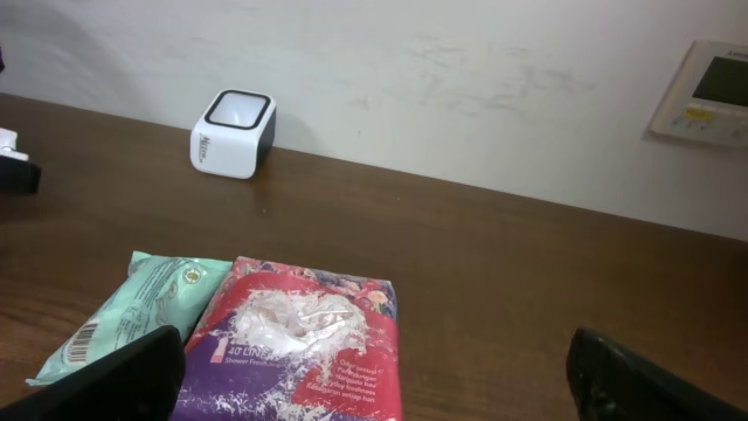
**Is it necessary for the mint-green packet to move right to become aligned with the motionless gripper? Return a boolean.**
true

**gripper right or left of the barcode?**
right

